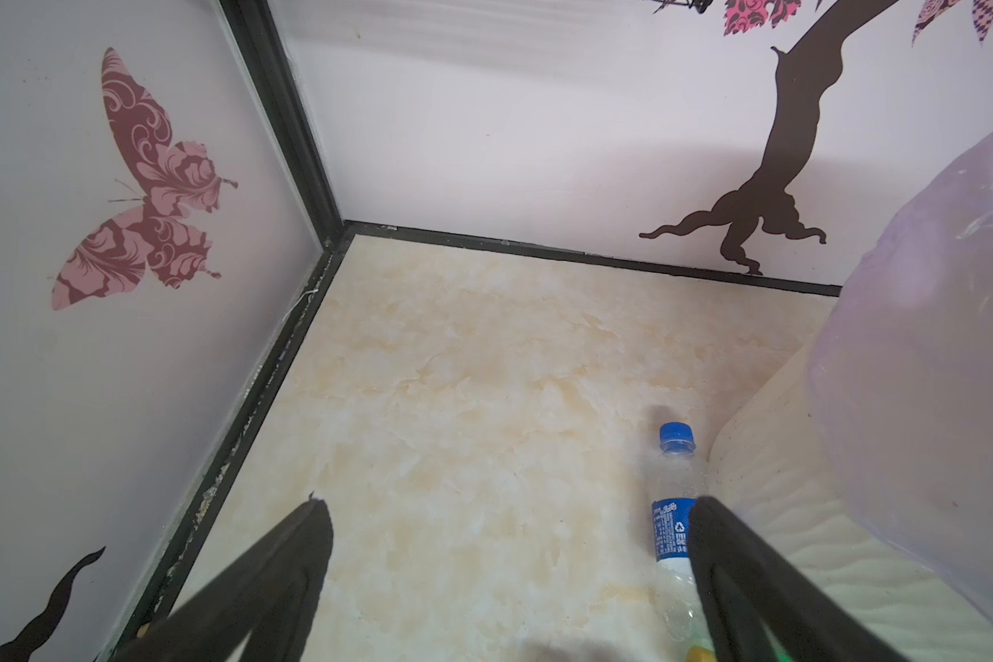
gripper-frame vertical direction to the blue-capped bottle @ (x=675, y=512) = down
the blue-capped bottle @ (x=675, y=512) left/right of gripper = right
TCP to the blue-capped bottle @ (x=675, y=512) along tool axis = 145mm
